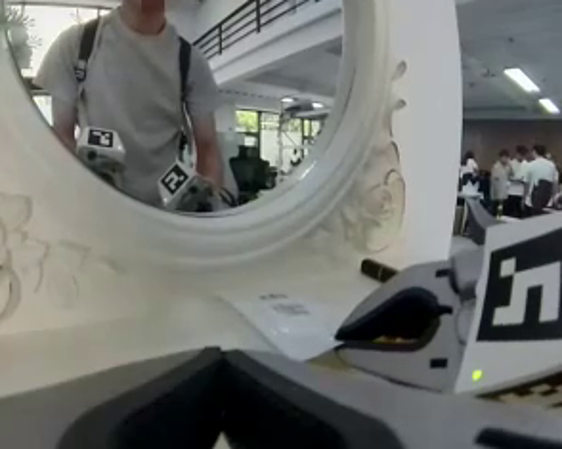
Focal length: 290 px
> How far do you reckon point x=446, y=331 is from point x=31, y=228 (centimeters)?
approximately 32.5 centimeters
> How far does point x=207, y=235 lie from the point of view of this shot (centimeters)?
approximately 28.2 centimeters
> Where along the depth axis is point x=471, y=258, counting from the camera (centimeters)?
approximately 16.5 centimeters
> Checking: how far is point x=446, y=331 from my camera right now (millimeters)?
approximately 176 millimeters
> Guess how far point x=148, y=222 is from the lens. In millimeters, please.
approximately 244 millimeters
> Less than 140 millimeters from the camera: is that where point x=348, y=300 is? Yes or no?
no
